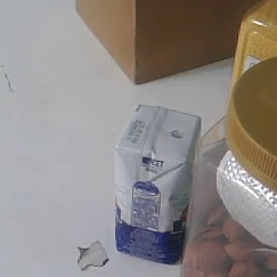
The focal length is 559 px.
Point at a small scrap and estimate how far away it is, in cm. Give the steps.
Location: (91, 256)
Opposite edges: (77, 260), (105, 252)
Size in pixels = √((105 - 77)² + (260 - 252)²) = 29 px
Actual size ≈ 1.9 cm
Depth = focal length · actual size / size in pixels = 559 · 1.9 / 29 = 36.6 cm
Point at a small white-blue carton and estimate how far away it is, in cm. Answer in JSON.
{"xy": [155, 180], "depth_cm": 32.7}
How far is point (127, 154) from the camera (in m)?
0.321
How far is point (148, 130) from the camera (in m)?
0.330
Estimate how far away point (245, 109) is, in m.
0.261
